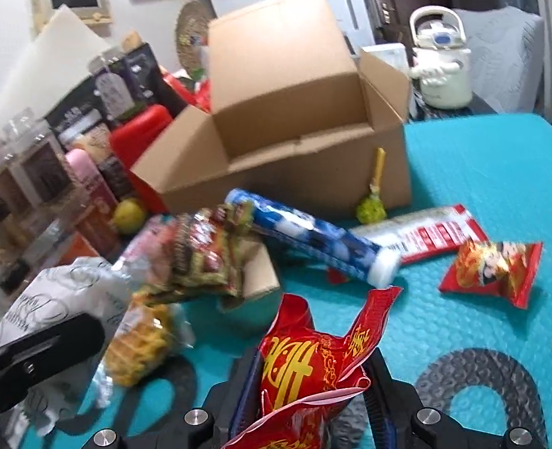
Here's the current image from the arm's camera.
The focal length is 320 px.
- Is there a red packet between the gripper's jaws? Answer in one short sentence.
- Yes, a red packet is between the gripper's jaws.
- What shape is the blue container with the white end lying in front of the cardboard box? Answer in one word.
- Cylindrical
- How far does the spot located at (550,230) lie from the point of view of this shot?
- around 19.5 cm
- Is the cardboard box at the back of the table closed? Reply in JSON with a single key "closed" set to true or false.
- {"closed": false}
